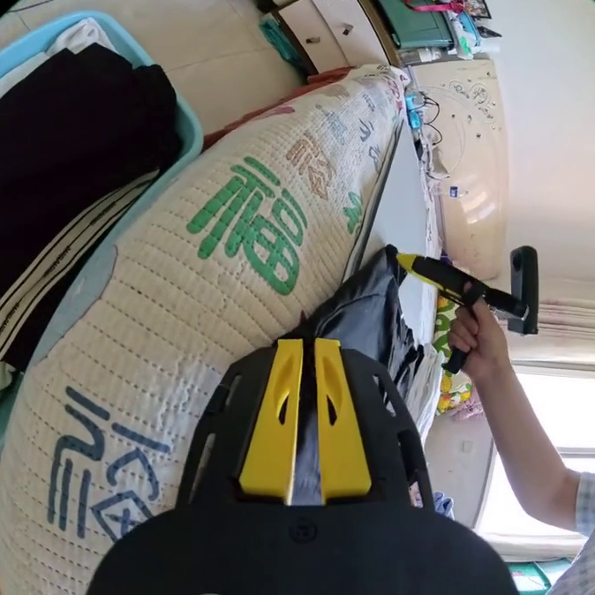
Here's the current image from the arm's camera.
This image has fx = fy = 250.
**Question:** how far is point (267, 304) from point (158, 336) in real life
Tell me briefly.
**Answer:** The estimated distance from point (267, 304) to point (158, 336) is 8 centimetres.

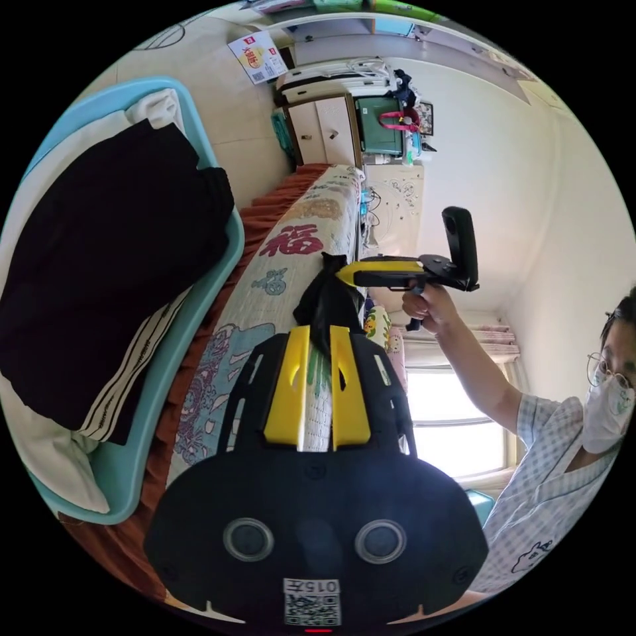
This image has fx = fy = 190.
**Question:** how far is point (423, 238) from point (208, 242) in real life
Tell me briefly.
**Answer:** The estimated distance from point (423, 238) to point (208, 242) is 218 centimetres.

